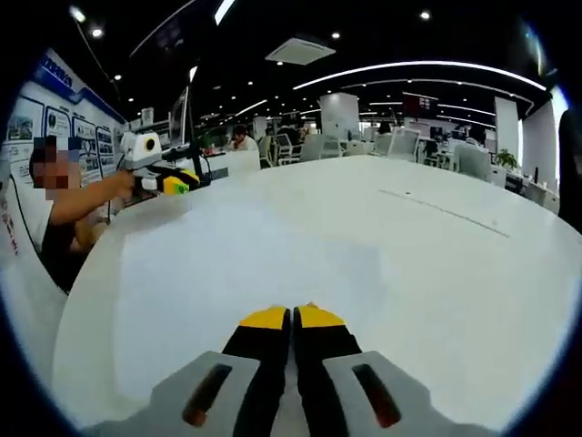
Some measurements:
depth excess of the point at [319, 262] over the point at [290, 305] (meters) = 0.044
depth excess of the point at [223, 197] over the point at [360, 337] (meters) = 0.300
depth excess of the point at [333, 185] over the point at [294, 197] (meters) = 0.058
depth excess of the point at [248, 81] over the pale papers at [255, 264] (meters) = 3.805
